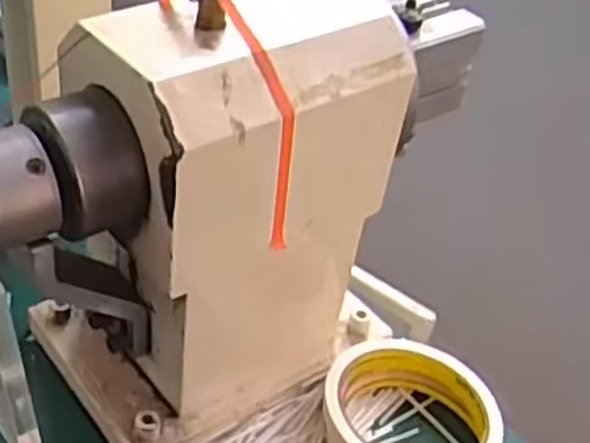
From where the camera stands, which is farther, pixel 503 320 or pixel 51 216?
pixel 503 320

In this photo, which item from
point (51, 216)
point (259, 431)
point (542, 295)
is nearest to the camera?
point (51, 216)

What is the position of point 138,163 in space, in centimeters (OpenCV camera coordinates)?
(-6.5, -2.4, 33.1)

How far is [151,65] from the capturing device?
0.313 metres

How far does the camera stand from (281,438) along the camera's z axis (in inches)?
17.04

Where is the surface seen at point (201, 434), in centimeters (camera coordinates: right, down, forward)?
(-4.9, 11.3, 41.5)

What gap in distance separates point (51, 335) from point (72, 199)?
15.9cm

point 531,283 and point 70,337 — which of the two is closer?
point 70,337

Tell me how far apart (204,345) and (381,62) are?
0.155 meters

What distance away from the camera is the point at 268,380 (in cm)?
45.1

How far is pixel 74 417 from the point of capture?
0.427m

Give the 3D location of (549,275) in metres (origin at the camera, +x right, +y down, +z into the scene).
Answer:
(0.383, 0.084, 1.291)

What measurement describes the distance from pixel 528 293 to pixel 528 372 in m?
0.144

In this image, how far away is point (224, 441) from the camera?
1.384ft

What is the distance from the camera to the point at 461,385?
1.501ft

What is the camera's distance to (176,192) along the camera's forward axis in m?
0.319

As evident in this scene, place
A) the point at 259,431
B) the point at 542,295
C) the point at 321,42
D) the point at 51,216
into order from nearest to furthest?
the point at 51,216
the point at 321,42
the point at 259,431
the point at 542,295

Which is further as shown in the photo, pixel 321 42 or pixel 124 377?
pixel 124 377

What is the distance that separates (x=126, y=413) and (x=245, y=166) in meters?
0.161

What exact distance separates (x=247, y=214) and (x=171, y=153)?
6.3cm

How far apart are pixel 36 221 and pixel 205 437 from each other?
0.165 meters

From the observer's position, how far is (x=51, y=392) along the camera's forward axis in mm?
440

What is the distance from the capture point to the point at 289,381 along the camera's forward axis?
45.6cm
